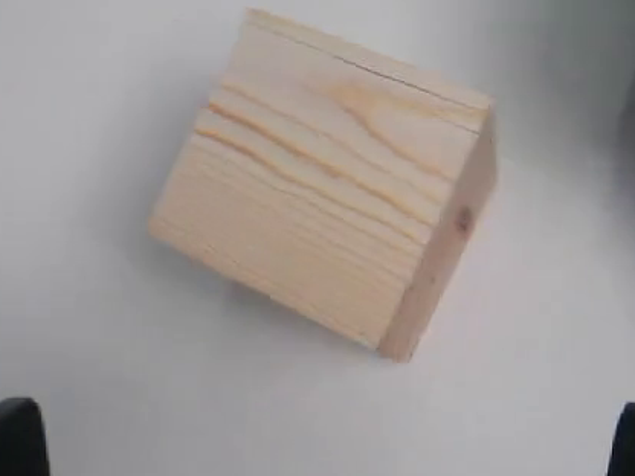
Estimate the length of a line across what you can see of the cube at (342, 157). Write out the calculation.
Actual span ~ 7.6 cm
Edge pixels: (273, 302), (390, 58)
Apparent span = sqrt((390 - 273)**2 + (302 - 58)**2) = 271 px
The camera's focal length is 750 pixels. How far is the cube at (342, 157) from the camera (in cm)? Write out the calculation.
Distance = focal length * actual span / apparent span = 750 * 7.6 / 271 = 21.0 cm
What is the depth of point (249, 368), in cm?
29.2
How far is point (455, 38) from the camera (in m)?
0.290
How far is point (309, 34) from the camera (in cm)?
22.1
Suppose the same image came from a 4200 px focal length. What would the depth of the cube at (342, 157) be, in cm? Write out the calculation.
Distance = focal length * actual span / apparent span = 4200 * 7.6 / 271 = 117.8 cm
